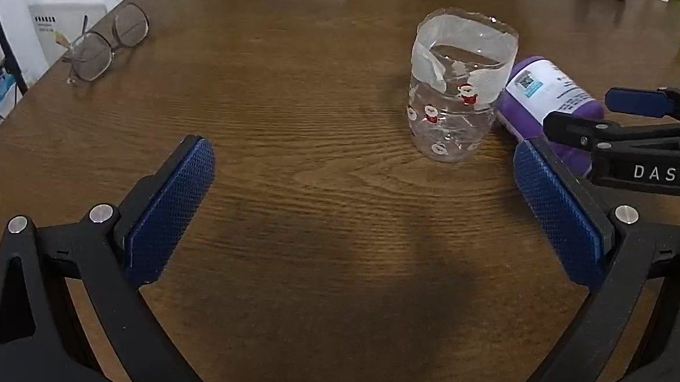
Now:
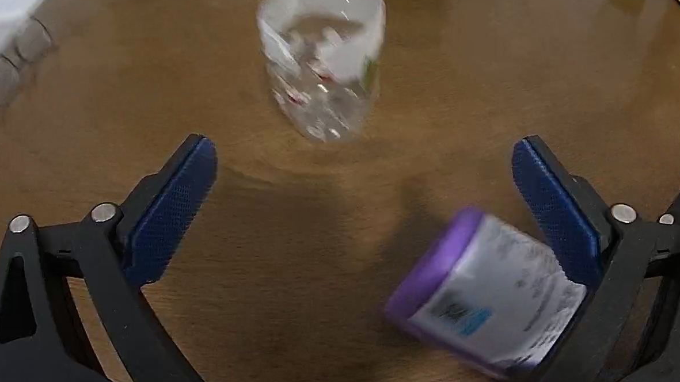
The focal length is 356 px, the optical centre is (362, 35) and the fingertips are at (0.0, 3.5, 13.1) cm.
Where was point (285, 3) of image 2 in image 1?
[429, 31]
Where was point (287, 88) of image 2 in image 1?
[425, 106]
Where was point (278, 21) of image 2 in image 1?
[428, 45]
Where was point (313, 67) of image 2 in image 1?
[461, 90]
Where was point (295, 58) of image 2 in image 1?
[446, 80]
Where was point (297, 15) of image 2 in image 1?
[437, 42]
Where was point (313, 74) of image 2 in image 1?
[458, 96]
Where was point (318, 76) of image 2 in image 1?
[463, 98]
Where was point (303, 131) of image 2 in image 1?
[425, 148]
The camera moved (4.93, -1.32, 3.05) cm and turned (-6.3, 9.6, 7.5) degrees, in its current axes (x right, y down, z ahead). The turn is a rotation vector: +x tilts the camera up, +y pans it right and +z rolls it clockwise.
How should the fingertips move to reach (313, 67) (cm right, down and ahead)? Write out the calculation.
Same point in image 1: (461, 90)
Lens distortion: small
With the camera's turn undone = (461, 90) rotated by (6.3, -9.6, -7.5) degrees = (402, 40)
Shift in x = 402 - 313 = 89 px
Pixels from centre = 402 - 362 = 40 px
Depth = (focal length * move right - pixels from centre * move ahead) / shift = (356 * 4.93 - 40 * 3.05) / 89 = (1755.08 - 122) / 89 = 1633.08 / 89 = 18.3 cm
Right of the camera = (x - centre x) * depth / focal length = (313 - 362) * 18.3 / 356 = -2.5 cm
Down from the camera = (y - centre y) * depth / focal length = (67 - 35) * 18.3 / 356 = 1.6 cm
From the fingertips = (right, down, depth) - fingertips = (-2.5, 1.6, 18.3) - (0.0, 3.5, 13.1) = (-2.5, -1.9, 5.2) cm
Between the fingers? no
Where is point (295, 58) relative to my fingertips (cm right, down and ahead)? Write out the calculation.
Same point in image 1: (446, 80)
Lens distortion: small
With the camera's turn undone = (446, 80) rotated by (6.3, -9.6, -7.5) degrees = (387, 33)
Shift in x = 387 - 295 = 92 px
Pixels from centre = 387 - 362 = 25 px
Depth = (focal length * move right - pixels from centre * move ahead) / shift = (356 * 4.93 - 25 * 3.05) / 92 = (1755.08 - 76.25) / 92 = 1678.83 / 92 = 18.2 cm
Right of the camera = (x - centre x) * depth / focal length = (295 - 362) * 18.2 / 356 = -3.4 cm
Down from the camera = (y - centre y) * depth / focal length = (58 - 35) * 18.2 / 356 = 1.2 cm
From the fingertips = (right, down, depth) - fingertips = (-3.4, 1.2, 18.2) - (0.0, 3.5, 13.1) = (-3.4, -2.3, 5.1) cm
Between the fingers? no
